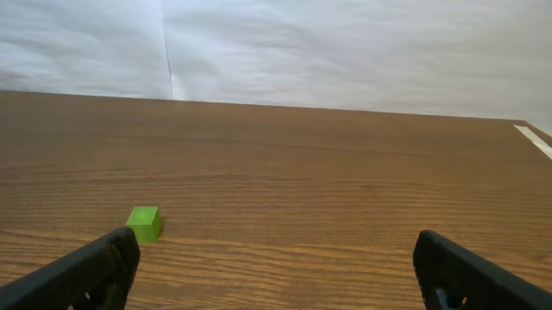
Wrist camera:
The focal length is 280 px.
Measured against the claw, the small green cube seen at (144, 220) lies left.
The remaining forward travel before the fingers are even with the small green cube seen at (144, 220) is 15.2 cm.
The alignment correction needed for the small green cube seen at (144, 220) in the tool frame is 13.9 cm left and 12.2 cm down.
